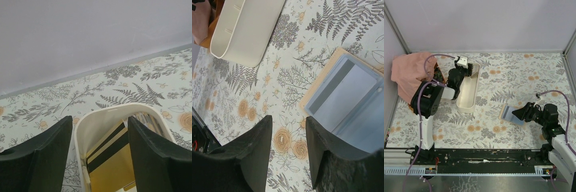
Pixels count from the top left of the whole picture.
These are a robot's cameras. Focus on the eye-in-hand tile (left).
How far is the credit cards @ (110, 162) from where the fingertips are in meters?
Answer:
About 0.068 meters from the credit cards @ (110, 162).
Sighting down the gripper, is the white tray @ (90, 134) within 0.038 meters of that line? Reply YES or NO.
Answer:
NO.
Estimate the distance between the camera and the white tray @ (90, 134). Report lengths in meters.
Answer:
About 0.235 meters.
